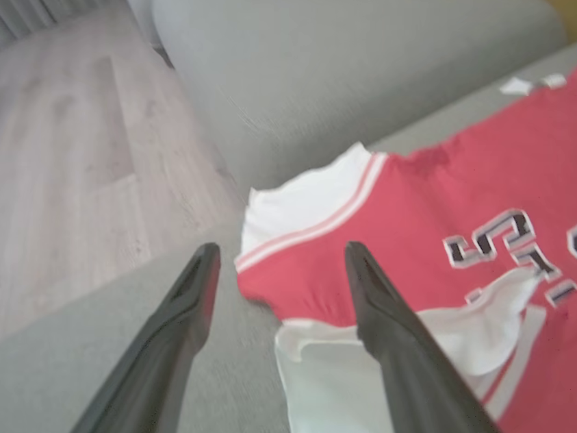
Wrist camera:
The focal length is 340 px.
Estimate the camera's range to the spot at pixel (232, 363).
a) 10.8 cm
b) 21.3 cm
b) 21.3 cm
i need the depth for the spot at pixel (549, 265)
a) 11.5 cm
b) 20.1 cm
b) 20.1 cm
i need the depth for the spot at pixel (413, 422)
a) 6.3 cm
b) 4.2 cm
a) 6.3 cm
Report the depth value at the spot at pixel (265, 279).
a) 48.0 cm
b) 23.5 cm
b) 23.5 cm
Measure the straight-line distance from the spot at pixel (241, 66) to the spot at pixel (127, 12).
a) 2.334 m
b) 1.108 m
a) 2.334 m
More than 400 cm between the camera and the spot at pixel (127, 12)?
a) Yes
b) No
b) No
